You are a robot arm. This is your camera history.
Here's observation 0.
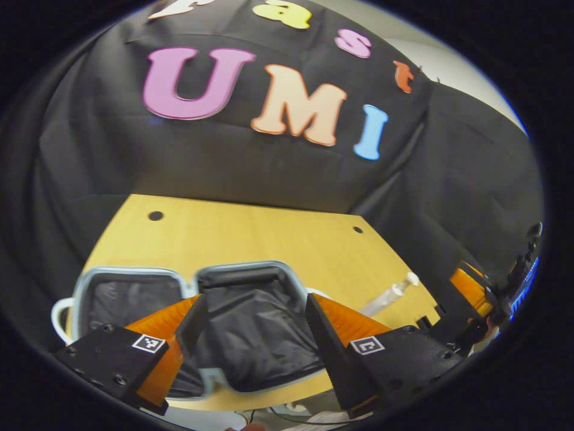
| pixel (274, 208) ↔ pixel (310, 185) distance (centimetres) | 18 |
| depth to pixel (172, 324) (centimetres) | 8 |
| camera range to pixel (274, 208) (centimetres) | 80 |
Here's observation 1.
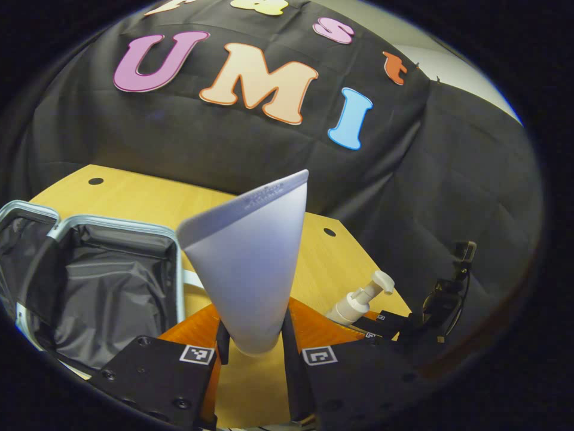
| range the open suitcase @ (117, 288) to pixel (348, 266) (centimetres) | 58 |
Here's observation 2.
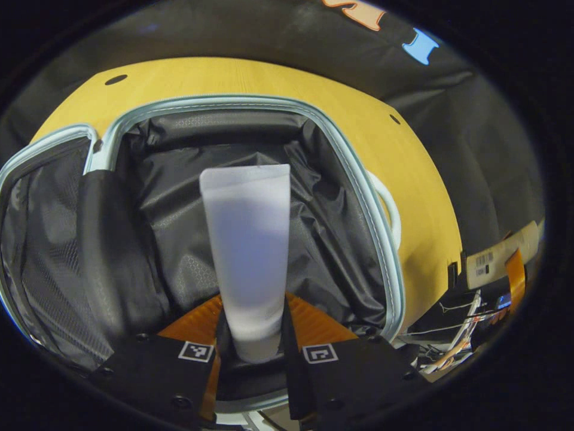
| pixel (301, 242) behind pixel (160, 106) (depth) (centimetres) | 8 |
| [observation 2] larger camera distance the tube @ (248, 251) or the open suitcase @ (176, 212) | open suitcase |
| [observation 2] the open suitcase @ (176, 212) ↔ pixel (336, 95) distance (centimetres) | 52 |
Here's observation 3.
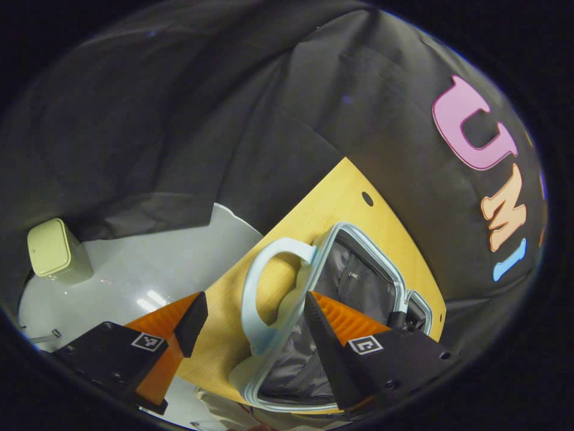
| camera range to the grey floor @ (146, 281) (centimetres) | 62 |
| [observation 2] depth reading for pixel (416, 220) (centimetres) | 35 |
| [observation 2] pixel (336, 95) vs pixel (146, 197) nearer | pixel (146, 197) |
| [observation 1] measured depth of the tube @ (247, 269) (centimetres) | 6 |
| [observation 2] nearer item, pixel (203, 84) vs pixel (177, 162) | pixel (177, 162) |
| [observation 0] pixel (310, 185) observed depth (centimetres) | 77 |
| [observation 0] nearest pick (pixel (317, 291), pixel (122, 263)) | pixel (122, 263) |
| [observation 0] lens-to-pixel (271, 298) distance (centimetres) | 38 |
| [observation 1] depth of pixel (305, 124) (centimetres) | 58 |
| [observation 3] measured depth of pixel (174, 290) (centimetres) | 68 |
